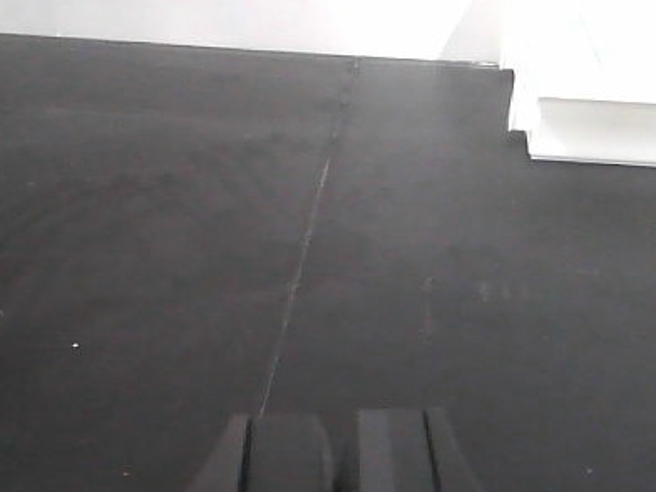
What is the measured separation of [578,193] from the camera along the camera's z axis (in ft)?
1.712

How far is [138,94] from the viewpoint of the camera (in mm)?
654

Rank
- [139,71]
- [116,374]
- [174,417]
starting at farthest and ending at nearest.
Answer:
[139,71] > [116,374] > [174,417]

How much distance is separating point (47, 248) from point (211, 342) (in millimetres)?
127

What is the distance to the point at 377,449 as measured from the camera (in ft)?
0.330

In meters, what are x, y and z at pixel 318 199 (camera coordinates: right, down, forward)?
(-0.005, -0.028, 0.509)

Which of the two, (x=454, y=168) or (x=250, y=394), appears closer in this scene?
(x=250, y=394)

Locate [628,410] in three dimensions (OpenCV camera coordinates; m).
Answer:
(0.128, 0.070, 0.352)

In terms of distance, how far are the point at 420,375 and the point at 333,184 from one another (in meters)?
0.190

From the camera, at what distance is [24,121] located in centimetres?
60.5

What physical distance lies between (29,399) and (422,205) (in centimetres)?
25.8

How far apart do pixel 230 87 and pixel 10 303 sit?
0.312 m

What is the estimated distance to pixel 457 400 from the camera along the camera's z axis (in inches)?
13.97

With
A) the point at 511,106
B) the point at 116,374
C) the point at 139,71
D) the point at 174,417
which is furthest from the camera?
the point at 139,71

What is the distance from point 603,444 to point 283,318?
157 millimetres

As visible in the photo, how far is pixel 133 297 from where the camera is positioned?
1.366 ft

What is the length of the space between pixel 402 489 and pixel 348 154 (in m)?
0.482

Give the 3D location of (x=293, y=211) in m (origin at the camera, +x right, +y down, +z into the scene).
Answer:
(-0.020, -0.021, 0.496)

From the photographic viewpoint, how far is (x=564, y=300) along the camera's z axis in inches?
16.59

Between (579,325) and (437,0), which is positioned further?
(437,0)

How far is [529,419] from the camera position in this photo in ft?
1.136

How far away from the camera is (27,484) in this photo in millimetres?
310

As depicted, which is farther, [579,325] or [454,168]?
[454,168]
